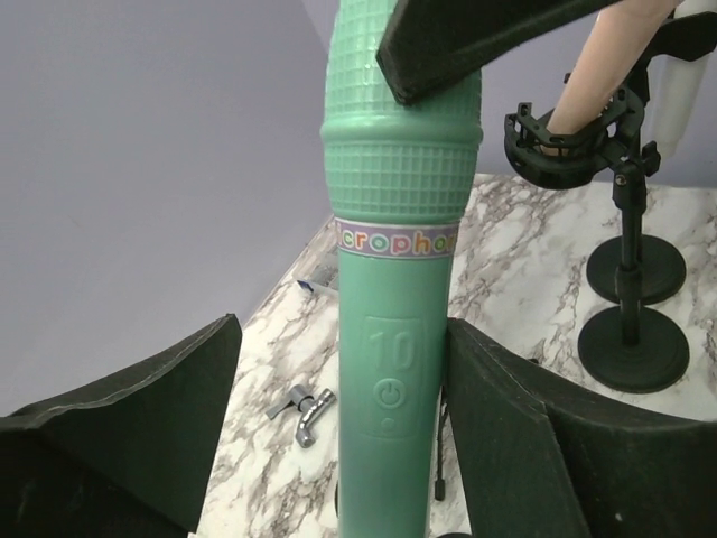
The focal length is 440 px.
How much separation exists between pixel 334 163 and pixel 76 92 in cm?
60.6

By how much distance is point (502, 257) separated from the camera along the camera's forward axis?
2.197ft

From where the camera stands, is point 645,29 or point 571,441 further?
point 645,29

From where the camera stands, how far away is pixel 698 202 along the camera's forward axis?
588mm

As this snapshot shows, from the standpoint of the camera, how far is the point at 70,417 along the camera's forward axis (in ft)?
0.222

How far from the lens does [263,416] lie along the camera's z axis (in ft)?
2.182

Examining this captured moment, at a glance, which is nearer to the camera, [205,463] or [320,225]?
[205,463]

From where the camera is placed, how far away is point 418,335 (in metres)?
0.124

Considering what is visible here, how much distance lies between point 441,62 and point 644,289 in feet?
1.776

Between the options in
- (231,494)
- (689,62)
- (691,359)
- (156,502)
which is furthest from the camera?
(231,494)

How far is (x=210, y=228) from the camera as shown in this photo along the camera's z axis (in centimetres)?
74.1

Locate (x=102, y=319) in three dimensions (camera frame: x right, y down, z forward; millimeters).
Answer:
(-382, 67, 642)

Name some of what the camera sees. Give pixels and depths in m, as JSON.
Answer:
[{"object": "pale microphone", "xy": [571, 105], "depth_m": 0.327}, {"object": "small metal adapter", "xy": [303, 404], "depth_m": 0.624}, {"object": "handle", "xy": [387, 392], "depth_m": 0.127}]

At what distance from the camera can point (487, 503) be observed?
101 millimetres

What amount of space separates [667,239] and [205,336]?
0.640 metres

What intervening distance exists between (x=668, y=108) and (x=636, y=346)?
0.251 m

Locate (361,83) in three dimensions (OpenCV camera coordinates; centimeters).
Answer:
(0.0, -4.7, 10.7)

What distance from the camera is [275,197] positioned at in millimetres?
828
